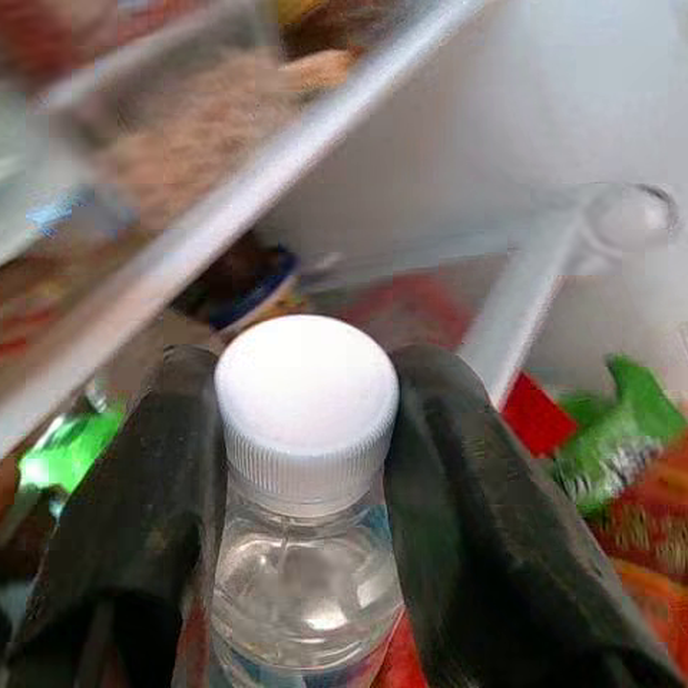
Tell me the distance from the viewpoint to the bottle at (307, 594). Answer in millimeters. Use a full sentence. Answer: The bottle at (307, 594) sits 104 millimeters from the camera.
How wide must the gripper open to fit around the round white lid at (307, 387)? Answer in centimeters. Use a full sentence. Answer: The physical width of the round white lid at (307, 387) comes out to 2.4 centimeters.
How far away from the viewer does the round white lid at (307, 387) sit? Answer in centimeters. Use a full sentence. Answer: The round white lid at (307, 387) has a depth from the camera of 8.4 centimeters.
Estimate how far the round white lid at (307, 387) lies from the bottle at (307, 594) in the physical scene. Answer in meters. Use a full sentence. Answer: The distance from the bottle at (307, 594) to the round white lid at (307, 387) is 0.044 meters.
